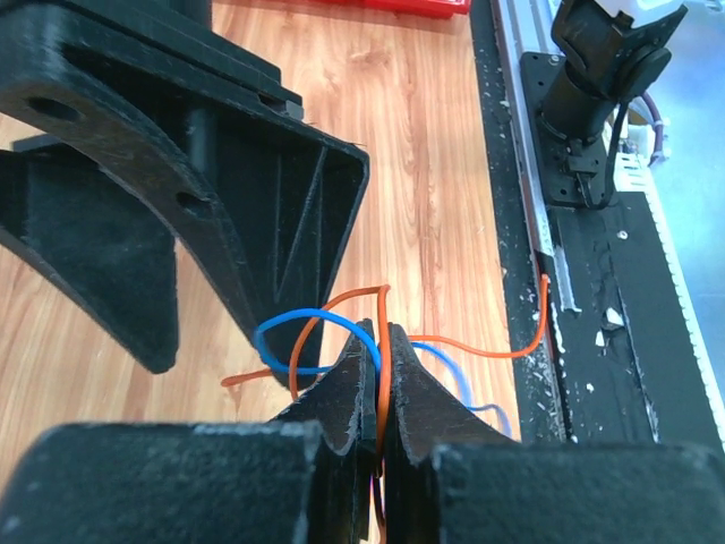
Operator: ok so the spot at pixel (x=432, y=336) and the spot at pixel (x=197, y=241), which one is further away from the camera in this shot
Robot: spot at pixel (x=432, y=336)
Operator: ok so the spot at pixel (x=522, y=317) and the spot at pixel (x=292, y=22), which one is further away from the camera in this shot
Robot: spot at pixel (x=292, y=22)
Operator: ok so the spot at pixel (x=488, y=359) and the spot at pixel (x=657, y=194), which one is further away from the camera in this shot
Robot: spot at pixel (x=657, y=194)
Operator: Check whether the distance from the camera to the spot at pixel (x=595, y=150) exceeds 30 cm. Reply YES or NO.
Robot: YES
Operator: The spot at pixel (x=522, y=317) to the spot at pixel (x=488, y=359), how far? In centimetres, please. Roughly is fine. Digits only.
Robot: 5
